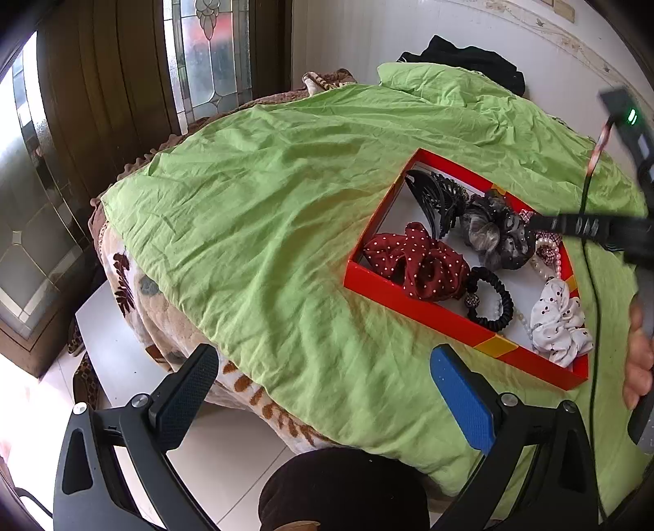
(1) Camera distance of the spot at (278, 155)? Answer in inches. Tell me briefly.
Solution: Around 11.3 in.
(2) the spot at (379, 87) further than 12 in from cam
Reply YES or NO.
Solution: YES
(3) From where this photo was taken, how far away is the spot at (426, 134)? Answer in inches. Answer in a sentence.
Solution: The camera is 17.2 in from the spot at (426, 134).
(4) Guess how far the spot at (379, 213) is from the lens. Answer in inches. Tell me briefly.
Solution: Approximately 9.0 in.
(5) how far is it the spot at (278, 155) to the spot at (379, 213)
Answer in inches. Tell me briefly.
Solution: 6.1 in or so.
(6) Can you tell me which is farther away, the spot at (416, 224) or the spot at (449, 126)? Answer in a sentence.
Solution: The spot at (449, 126) sits farther back.
(7) Distance between the spot at (379, 87) and the spot at (449, 126) please
Answer in inches. Tell me briefly.
Solution: 8.7 in or so.
(8) Quick sanity check: the spot at (273, 194) more than 18 in out from the camera? Reply YES or NO.
Solution: NO
